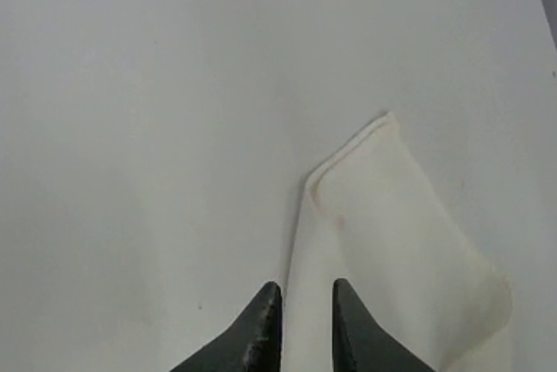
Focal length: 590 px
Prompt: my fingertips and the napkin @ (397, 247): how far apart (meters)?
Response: 0.345 m

